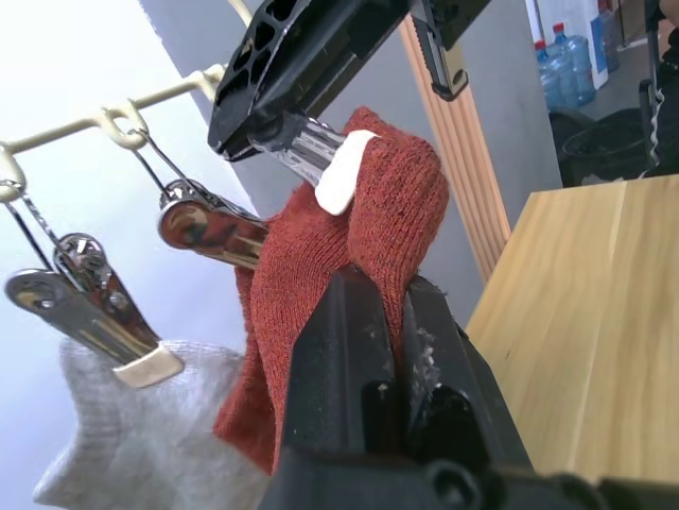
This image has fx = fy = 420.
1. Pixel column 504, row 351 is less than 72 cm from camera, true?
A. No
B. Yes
B
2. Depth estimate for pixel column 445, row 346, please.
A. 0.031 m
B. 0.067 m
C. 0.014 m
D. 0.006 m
B
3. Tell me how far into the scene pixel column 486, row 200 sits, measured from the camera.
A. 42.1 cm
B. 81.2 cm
A
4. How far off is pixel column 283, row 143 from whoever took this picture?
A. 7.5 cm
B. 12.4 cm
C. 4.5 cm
B
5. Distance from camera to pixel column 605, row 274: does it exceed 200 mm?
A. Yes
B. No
A
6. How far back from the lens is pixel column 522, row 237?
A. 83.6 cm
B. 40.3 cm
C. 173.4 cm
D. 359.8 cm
B
